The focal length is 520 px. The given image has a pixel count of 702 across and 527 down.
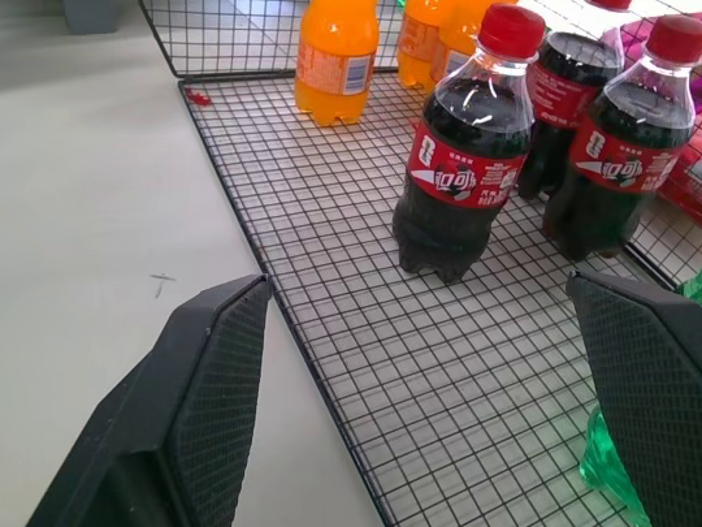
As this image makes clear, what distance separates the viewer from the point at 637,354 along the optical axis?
0.250ft

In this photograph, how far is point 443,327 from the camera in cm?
30.0

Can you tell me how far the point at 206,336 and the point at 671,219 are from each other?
1.427 feet

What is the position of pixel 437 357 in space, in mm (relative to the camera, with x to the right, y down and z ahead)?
(48, 52, 284)

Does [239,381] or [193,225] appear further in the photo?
[193,225]

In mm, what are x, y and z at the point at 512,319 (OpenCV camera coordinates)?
(100, 35, 314)

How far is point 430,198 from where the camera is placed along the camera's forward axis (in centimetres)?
27.8

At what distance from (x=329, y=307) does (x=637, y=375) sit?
227 mm

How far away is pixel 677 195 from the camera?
0.396m

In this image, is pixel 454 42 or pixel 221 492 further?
pixel 454 42

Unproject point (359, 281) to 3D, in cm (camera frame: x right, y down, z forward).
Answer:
(0.5, 1.1, 31.4)

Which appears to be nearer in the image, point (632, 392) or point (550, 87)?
point (632, 392)

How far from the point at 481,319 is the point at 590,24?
0.205m

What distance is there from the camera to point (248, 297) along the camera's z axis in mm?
93

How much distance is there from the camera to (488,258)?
349 millimetres

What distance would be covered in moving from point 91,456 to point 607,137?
30.8cm

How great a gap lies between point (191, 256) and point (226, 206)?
51mm

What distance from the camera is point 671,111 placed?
0.279 metres

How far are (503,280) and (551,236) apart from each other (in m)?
0.056

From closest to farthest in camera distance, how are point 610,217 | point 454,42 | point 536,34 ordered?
point 536,34
point 610,217
point 454,42

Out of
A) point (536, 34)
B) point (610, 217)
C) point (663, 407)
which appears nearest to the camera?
point (663, 407)

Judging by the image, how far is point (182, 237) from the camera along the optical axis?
1.033 feet

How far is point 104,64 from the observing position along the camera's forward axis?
445mm
